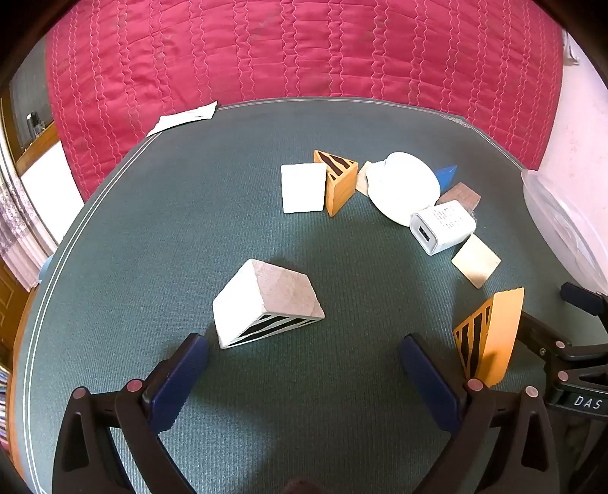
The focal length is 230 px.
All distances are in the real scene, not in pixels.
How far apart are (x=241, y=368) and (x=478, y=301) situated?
15.3cm

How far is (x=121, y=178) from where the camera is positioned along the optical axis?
238 millimetres

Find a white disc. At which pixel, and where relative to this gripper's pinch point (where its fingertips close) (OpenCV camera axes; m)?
(403,186), offset (0.070, -0.092, 0.019)

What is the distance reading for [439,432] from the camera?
3.19 inches

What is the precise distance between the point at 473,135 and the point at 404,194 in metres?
0.42

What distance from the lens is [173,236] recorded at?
0.534 feet

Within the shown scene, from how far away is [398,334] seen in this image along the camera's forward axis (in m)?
0.12

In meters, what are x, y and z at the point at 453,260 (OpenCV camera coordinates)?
(0.105, -0.004, 0.144)

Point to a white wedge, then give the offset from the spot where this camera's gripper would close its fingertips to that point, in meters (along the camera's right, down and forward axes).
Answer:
(266, 304), offset (-0.016, -0.019, -0.035)

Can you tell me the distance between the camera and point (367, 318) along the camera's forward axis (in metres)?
0.12

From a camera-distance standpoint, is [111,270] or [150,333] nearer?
[150,333]

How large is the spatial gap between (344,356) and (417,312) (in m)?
0.05

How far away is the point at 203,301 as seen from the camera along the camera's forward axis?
129 mm

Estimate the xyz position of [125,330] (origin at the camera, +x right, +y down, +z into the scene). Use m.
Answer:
(-0.116, 0.041, 0.115)

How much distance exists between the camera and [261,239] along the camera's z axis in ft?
0.52

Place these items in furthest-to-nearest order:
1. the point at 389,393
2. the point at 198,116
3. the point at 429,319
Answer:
the point at 198,116, the point at 429,319, the point at 389,393

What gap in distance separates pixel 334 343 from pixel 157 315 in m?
0.11

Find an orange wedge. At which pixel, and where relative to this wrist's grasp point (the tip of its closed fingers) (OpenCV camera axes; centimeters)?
(490, 334), offset (8.8, -0.2, -4.8)

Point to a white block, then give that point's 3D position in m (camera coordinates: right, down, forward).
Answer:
(303, 188), at (-0.001, -0.053, 0.153)

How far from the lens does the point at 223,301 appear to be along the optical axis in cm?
11.4

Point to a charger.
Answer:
(442, 226)

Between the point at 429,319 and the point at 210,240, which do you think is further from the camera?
the point at 210,240
